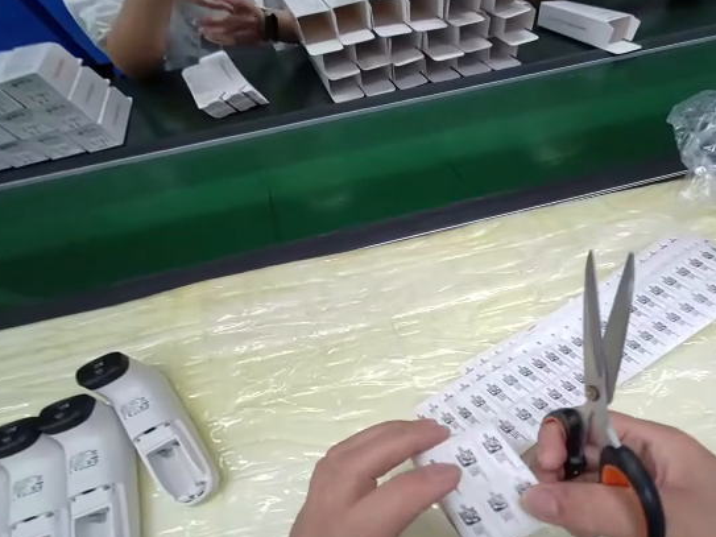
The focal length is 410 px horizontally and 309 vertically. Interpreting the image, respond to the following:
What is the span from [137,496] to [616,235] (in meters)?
0.44

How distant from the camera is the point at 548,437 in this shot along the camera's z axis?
164 millimetres

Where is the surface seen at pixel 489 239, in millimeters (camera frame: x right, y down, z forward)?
(122, -36, 370)

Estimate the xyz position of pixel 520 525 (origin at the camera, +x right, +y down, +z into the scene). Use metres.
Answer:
(0.067, 0.143, 0.144)

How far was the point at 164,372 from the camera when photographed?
0.36m

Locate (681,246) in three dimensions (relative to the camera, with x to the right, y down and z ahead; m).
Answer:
(0.268, -0.028, 0.298)

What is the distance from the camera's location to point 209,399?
0.33 m

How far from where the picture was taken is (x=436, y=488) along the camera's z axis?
12.4 centimetres

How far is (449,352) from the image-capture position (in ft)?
0.99

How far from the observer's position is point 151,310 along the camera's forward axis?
40.5 centimetres

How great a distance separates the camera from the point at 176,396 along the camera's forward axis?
335mm

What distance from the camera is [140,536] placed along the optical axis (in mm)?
265

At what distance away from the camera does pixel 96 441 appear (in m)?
0.31
